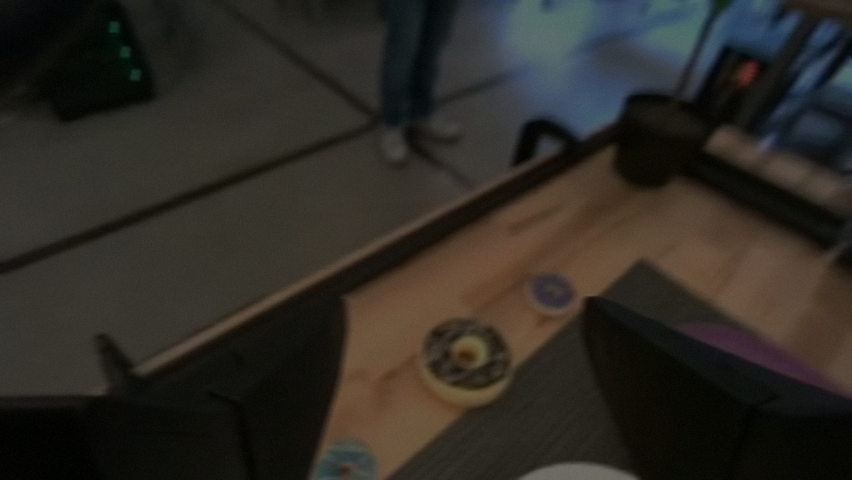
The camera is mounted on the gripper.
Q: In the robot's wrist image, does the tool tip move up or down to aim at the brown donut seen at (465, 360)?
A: down
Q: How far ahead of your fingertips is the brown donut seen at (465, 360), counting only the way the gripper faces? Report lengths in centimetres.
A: 23
